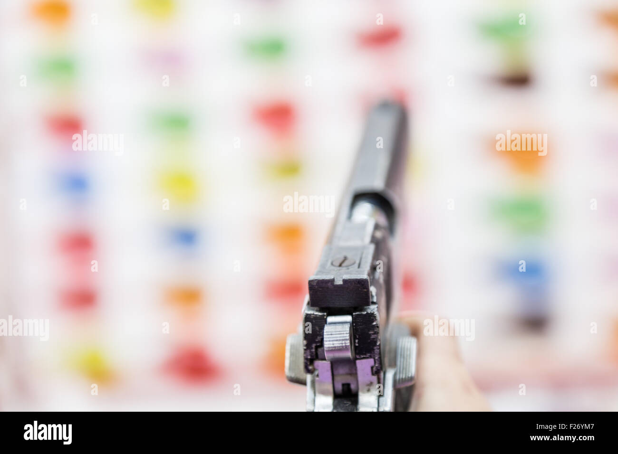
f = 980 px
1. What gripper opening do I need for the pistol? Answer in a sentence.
That'd be about 3 cm.
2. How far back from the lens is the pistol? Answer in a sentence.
It's about 33 cm away.
